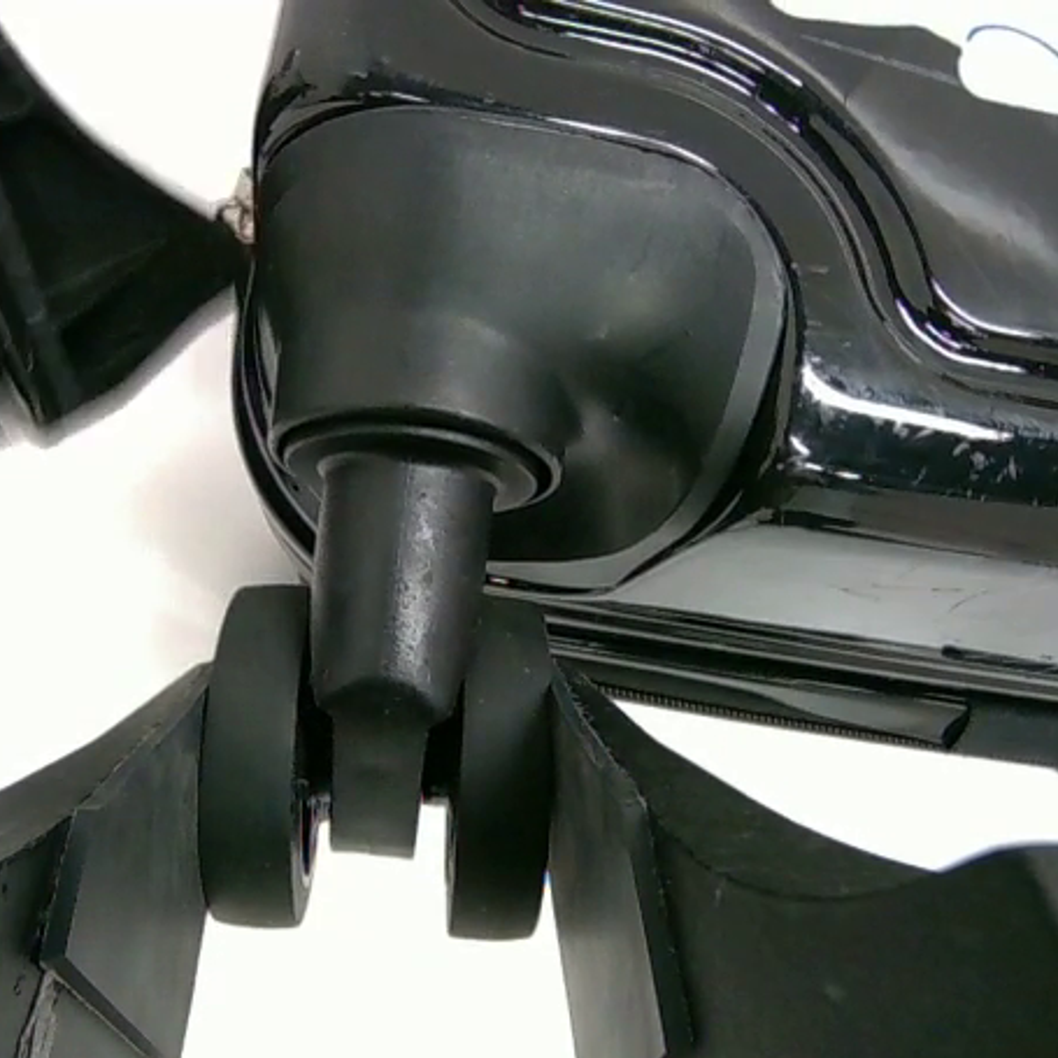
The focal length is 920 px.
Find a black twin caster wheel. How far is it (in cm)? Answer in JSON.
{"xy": [263, 749], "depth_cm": 12.4}
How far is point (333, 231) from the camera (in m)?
0.127
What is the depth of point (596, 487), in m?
0.150
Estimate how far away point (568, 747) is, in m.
0.117
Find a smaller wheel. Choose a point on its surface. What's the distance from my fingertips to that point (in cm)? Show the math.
Where the fingertips would meet: pixel (383, 684), depth ≈ 14.9 cm
Smaller wheel: pixel (259, 815), depth ≈ 12.2 cm
Forward = object depth - fingertip depth = 12.2 - 14.9 = -2.7 cm
Right of the fingertips ≈ -1.6 cm
Down from the fingertips ≈ 1.4 cm
Straight-line distance = √(forward² + right² + down²) = √((-2.7)² + (-1.6)² + 1.4²) = 3.4 cm
